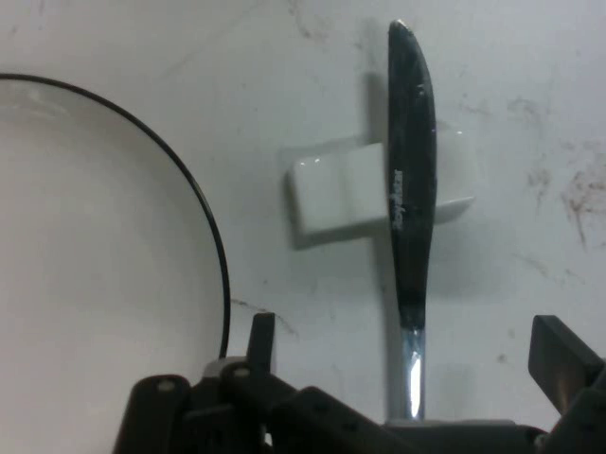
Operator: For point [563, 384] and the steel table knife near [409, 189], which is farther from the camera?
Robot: The steel table knife near [409, 189] is the farther one.
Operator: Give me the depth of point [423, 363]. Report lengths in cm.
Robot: It's 23.3 cm away.
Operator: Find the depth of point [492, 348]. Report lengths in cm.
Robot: Around 23.7 cm.
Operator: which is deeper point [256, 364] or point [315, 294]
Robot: Point [315, 294] is further away.
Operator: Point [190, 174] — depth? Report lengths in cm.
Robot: Maybe 23.4 cm.
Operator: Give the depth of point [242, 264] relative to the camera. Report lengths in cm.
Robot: It's about 24.1 cm away.
